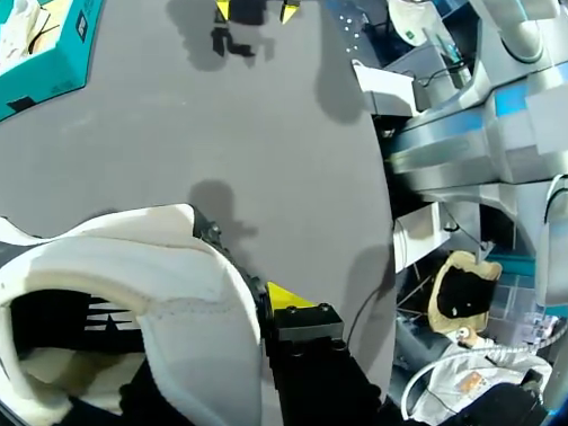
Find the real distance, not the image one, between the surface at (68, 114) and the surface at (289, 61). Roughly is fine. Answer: 465 millimetres
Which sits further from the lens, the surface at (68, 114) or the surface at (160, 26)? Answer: the surface at (160, 26)
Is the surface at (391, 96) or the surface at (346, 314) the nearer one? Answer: the surface at (346, 314)
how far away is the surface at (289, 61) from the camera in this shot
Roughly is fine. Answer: 440 millimetres
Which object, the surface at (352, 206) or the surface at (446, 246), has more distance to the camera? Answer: the surface at (446, 246)
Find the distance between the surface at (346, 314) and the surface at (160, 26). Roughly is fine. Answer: 743 millimetres
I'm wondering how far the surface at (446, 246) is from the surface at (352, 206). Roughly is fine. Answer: 925 millimetres
